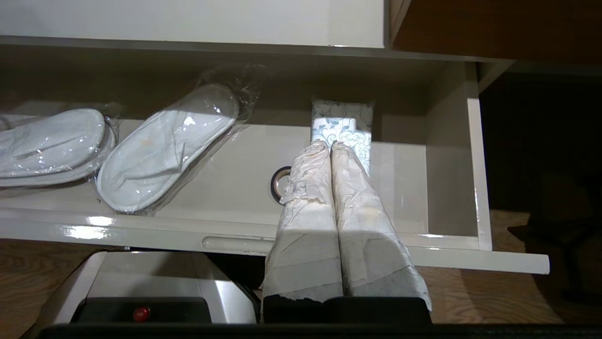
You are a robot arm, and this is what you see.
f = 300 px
The actual distance between the tissue pack at (x=342, y=122) and the point at (x=18, y=291) is close to 1024 mm.
The camera sees the tissue pack at (x=342, y=122) at a depth of 503 mm.
In terms of distance to the camera, between the point at (x=111, y=229) and the point at (x=18, y=291) the larger belongs to the point at (x=18, y=291).
The Euclidean distance from the point at (x=111, y=229) to the point at (x=415, y=88) measures 507 mm.
Of the point at (x=456, y=292) and the point at (x=415, y=88), the one sitting further away is the point at (x=456, y=292).
Seen from the camera, the point at (x=418, y=118) lies at a depth of 537 mm.
In terms of distance to the camera, between the point at (x=130, y=307) and the point at (x=95, y=176) the larger belongs to the point at (x=130, y=307).
